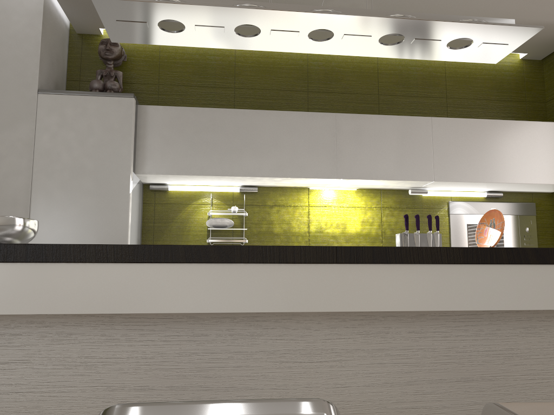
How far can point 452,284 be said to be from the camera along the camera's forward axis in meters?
1.48

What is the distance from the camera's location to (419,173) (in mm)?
3093

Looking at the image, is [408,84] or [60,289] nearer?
[60,289]

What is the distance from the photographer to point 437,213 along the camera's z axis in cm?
342

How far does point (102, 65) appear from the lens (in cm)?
327

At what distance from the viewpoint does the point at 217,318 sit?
1586mm

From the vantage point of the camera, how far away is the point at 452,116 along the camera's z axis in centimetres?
354

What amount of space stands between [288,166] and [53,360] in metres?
1.83

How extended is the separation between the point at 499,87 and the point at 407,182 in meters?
1.20

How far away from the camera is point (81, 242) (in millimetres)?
2662

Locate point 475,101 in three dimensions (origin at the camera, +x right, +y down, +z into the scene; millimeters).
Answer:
(1477, -788, 3574)

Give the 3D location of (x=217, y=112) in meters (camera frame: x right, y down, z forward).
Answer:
(-0.37, -0.59, 2.99)

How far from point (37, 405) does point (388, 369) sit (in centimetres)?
113

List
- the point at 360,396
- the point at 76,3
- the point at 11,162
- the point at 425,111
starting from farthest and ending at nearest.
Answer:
the point at 425,111, the point at 76,3, the point at 11,162, the point at 360,396

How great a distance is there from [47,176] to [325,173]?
1.63m

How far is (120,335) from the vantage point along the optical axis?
5.06 ft

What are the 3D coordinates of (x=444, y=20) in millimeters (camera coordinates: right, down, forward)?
(628, -699, 1794)

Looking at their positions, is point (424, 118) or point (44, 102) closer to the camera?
point (44, 102)

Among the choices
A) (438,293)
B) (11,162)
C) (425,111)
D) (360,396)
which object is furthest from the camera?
(425,111)

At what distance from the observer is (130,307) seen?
1361 millimetres

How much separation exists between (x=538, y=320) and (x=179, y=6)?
5.57ft

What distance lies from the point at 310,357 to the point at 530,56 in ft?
10.4
